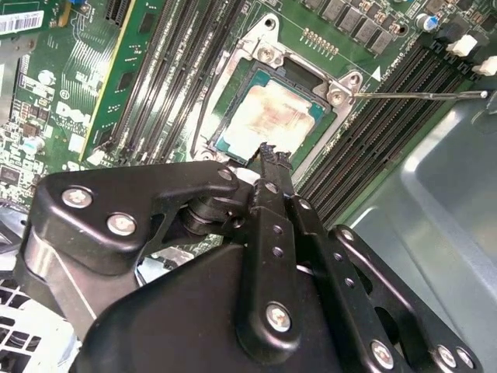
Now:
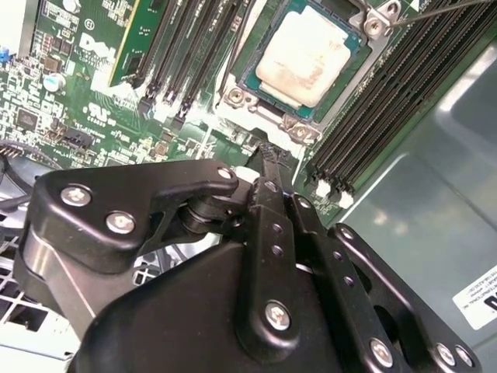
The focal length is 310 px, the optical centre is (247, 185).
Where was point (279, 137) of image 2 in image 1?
hidden
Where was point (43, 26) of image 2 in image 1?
[21, 96]
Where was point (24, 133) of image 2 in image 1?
[7, 187]
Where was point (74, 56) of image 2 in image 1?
[51, 121]
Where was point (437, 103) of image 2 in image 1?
[403, 161]
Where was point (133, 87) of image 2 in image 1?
[108, 152]
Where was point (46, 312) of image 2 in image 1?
[29, 356]
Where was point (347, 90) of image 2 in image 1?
[315, 150]
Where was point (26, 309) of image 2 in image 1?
[10, 354]
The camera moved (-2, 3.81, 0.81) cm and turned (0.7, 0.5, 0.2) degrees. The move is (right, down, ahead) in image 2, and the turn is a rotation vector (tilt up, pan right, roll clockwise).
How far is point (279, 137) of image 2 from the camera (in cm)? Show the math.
In image 1: hidden, so can't triangulate
Estimated depth ≈ 19.4 cm
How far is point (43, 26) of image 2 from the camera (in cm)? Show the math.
In image 1: (21, 96)
Lens distortion: small
Corrected for the turn = (21, 96) rotated by (-0.7, -0.5, -0.2) degrees = (17, 100)
Parallax in y = 100 − 26 = 74 px
Pixels from centre = 100 − 185 = -85 px
Depth = (focal length × move down − pixels from centre × move ahead) ÷ parallax = (310 × 3.81 − (-85) × 0.81) ÷ 74 = (1181.1 − (-68.85)) ÷ 74 = 1249.95 ÷ 74 = 16.9 cm
